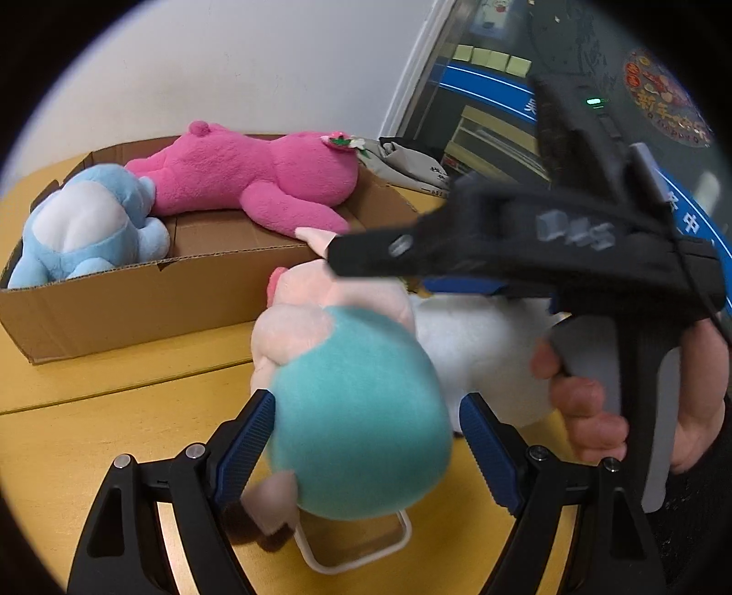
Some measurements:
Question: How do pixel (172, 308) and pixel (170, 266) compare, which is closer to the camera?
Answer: pixel (170, 266)

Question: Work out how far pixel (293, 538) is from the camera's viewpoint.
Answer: ~0.129 m

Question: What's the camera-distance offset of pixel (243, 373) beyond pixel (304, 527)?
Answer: ~0.061 m

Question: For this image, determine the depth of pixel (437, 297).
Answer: ~0.223 m

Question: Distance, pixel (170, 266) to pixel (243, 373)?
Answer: ~0.098 m

